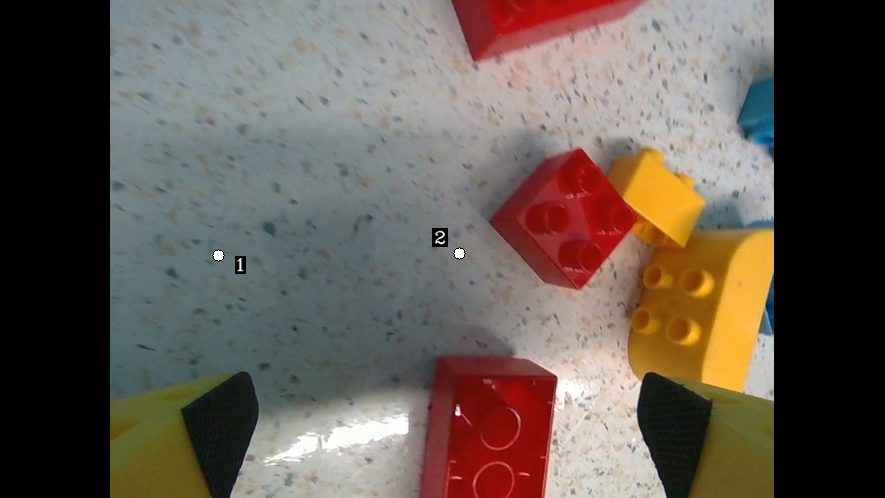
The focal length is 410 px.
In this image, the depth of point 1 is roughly 4.4 inches.
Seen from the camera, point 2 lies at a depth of 5.2 inches.
